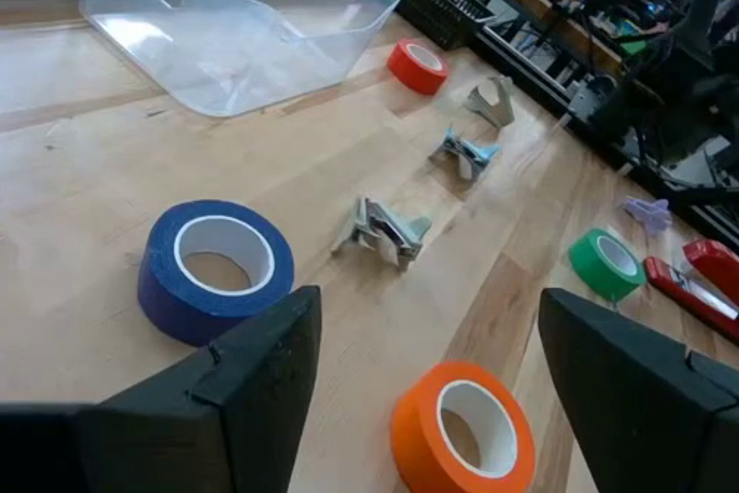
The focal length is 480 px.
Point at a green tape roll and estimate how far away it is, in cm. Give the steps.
Location: (606, 264)
Endpoints: (580, 240), (630, 290)
Span in the image = sqrt((630 - 580)^2 + (290 - 240)^2) = 71 px
Real span ≈ 5.7 cm
Distance = focal length * real span / span in the image = 480 * 5.7 / 71 = 38.5 cm
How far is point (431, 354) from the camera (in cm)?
26.1
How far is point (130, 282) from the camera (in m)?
0.200
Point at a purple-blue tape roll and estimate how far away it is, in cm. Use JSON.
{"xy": [193, 310], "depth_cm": 18.4}
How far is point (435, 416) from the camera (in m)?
0.204
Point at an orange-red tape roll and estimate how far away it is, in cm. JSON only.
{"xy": [459, 388], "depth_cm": 22.8}
